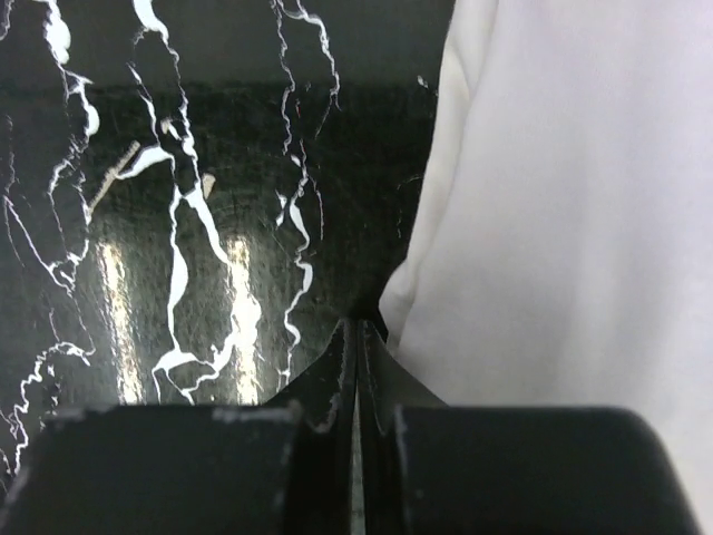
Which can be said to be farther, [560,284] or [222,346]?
[222,346]

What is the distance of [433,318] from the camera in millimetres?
142

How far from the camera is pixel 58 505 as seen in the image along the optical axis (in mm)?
30

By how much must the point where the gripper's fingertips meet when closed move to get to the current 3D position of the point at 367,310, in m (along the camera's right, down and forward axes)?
(0.004, -0.006, 0.002)

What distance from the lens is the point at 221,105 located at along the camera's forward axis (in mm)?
139

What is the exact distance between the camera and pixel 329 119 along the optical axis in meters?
0.136

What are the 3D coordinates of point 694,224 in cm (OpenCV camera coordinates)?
(9.6, -1.4, 12.4)

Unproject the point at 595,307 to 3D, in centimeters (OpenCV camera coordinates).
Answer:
(7.2, 1.1, 13.3)

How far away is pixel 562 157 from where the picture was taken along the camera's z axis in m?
0.125

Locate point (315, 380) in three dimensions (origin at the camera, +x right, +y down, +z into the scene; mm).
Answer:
(-9, 23, 91)

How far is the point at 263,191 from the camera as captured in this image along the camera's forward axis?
0.145 meters

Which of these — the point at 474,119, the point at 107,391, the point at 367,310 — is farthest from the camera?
the point at 107,391

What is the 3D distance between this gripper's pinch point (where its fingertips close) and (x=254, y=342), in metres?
0.039

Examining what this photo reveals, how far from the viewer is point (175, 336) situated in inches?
6.45

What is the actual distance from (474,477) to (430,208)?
0.113m

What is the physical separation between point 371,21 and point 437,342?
100 mm

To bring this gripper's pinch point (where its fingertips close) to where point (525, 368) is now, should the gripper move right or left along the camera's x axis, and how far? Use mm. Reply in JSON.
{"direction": "right", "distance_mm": 55}

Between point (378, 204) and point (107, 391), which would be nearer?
point (378, 204)

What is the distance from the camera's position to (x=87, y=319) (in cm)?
16.7

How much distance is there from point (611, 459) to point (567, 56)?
119 mm

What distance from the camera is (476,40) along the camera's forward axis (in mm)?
123

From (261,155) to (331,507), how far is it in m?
0.111

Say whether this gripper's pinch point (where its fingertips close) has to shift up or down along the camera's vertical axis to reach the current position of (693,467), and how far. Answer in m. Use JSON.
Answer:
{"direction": "down", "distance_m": 0.044}

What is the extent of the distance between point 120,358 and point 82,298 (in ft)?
0.089

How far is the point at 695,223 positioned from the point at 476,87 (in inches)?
2.92

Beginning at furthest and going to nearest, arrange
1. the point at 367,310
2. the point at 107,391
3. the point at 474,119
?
the point at 107,391 → the point at 367,310 → the point at 474,119
